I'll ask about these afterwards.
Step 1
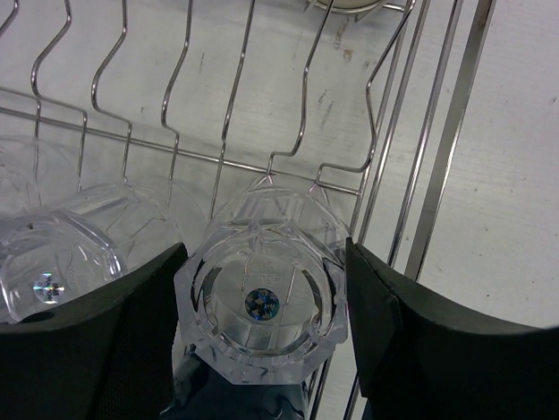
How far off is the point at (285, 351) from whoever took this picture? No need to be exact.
About 0.13 metres.
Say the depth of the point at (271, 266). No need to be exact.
The depth is 0.13 metres.
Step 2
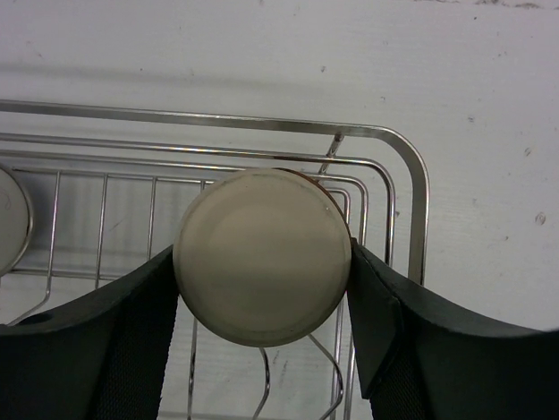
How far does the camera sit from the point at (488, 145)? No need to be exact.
0.23 metres from the camera.
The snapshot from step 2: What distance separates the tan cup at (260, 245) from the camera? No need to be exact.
0.12 metres or so.
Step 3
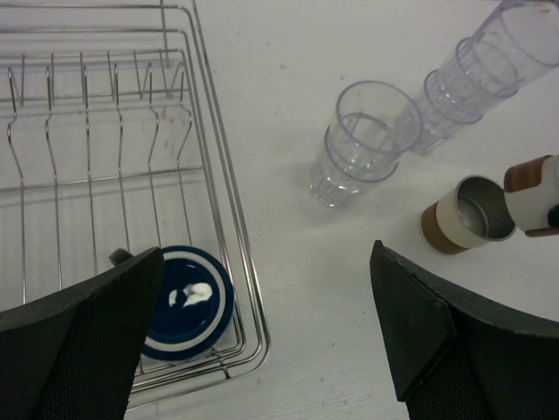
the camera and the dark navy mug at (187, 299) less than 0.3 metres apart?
yes
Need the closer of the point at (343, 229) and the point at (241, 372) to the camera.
It's the point at (241, 372).
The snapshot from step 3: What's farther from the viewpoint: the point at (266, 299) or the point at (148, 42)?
The point at (148, 42), I'd say.
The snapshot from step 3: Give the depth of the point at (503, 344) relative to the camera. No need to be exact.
Roughly 0.06 metres from the viewpoint.
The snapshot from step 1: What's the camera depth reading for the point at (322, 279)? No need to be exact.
Depth: 0.13 metres.
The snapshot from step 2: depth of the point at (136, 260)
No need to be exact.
Somewhere near 0.23 metres.
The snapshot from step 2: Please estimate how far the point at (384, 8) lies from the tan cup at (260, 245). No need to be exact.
Close to 0.20 metres.
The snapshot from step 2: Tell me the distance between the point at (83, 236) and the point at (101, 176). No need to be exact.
Approximately 0.04 metres.
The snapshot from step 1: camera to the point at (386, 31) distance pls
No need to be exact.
0.22 metres or so.
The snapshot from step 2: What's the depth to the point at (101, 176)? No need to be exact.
Somewhere near 0.24 metres.
